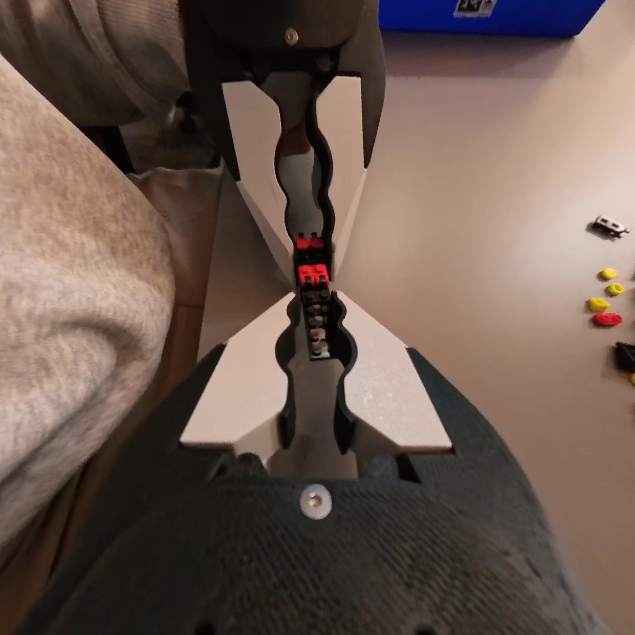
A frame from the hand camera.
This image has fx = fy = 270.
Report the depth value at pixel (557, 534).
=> I'd estimate 0.13 m.
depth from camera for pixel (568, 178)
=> About 0.22 m.
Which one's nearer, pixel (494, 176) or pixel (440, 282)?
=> The nearer one is pixel (440, 282).
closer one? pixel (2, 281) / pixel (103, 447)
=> Pixel (2, 281) is closest.
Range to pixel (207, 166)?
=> It's 1.13 m away.
